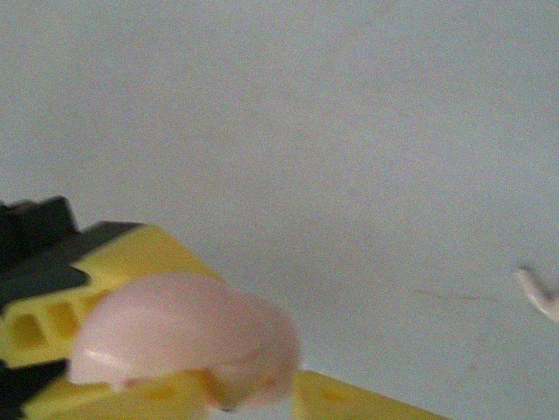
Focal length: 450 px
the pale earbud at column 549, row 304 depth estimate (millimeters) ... 211
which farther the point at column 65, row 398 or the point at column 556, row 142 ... point at column 556, row 142
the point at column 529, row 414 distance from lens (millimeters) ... 214
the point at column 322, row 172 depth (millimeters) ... 257
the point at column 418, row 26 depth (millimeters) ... 238
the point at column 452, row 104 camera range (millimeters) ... 230
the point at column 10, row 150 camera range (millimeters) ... 374
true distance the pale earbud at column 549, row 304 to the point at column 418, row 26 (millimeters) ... 148
